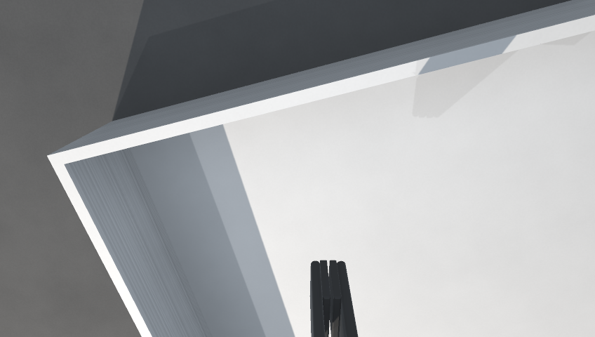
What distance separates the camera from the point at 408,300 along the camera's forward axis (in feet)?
0.727

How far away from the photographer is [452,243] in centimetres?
20.7

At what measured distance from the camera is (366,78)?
130 millimetres

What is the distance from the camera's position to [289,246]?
0.693 feet

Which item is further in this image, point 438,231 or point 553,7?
point 438,231

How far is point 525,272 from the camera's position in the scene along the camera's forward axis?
21.2 cm

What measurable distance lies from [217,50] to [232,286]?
130mm

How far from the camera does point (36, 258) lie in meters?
0.224

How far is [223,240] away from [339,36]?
0.396 ft

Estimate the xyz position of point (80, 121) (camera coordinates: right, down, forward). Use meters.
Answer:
(-0.108, -0.024, 0.192)

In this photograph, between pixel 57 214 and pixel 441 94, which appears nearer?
pixel 441 94

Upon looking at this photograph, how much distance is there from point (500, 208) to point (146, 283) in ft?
0.586

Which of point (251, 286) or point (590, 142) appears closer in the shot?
point (590, 142)

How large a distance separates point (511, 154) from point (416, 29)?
0.077 m

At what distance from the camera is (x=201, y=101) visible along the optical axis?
0.173 m

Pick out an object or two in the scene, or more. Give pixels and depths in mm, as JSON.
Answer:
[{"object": "bin", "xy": [363, 187], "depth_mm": 197}]

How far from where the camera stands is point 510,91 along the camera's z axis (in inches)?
6.94

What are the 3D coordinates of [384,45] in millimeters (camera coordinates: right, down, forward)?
(39, -55, 174)
